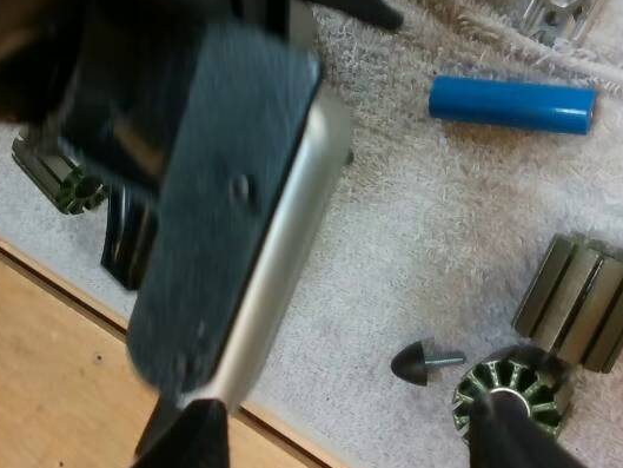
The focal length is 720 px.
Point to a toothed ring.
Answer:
(511, 390)

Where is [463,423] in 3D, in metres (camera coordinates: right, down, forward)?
(0.059, 0.074, 0.280)

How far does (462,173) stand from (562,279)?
2.79 inches

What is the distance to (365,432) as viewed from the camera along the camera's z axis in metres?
0.335

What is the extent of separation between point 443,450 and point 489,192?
0.380 feet

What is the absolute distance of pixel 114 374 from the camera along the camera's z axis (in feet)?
1.304

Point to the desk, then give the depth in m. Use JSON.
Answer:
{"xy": [32, 338], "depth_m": 0.425}

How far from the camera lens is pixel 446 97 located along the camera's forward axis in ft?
0.996

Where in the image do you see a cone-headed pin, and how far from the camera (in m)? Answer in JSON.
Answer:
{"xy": [421, 361], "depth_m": 0.307}

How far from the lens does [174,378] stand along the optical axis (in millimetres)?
166

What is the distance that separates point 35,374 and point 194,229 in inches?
12.23

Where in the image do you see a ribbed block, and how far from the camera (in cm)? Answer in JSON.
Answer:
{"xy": [585, 302], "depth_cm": 26.0}

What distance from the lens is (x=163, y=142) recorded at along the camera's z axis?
0.167 meters

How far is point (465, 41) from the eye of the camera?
0.314 m

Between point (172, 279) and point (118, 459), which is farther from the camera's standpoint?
point (118, 459)

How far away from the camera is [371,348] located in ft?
1.095

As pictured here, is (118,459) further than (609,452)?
Yes

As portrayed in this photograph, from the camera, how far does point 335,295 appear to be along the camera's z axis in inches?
13.45

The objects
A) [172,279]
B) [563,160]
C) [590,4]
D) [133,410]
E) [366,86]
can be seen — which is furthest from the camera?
[133,410]

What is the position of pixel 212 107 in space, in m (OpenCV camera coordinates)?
(-0.021, -0.026, 0.150)

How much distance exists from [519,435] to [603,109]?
0.766 ft
